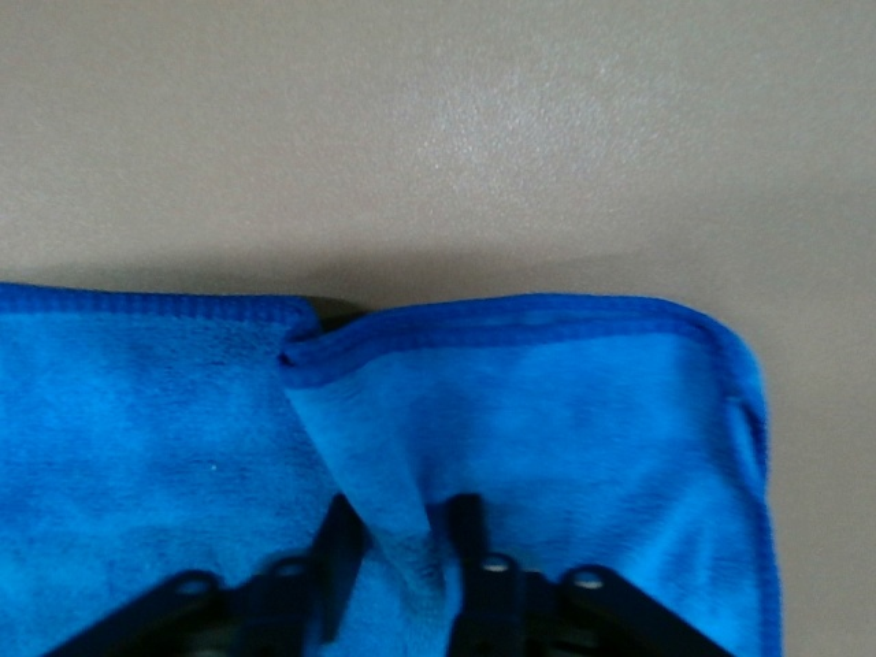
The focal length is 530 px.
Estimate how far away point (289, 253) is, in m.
0.14
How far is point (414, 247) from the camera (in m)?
0.14
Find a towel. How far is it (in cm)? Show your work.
Location: (600, 418)
Edges: (331, 475), (767, 475)
Size in pixels = 767 - 331 = 436 px
Physical size ≈ 12.3 cm
Depth = focal length · physical size / size in pixels = 530 · 12.3 / 436 = 15.0 cm
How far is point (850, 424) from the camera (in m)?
0.15
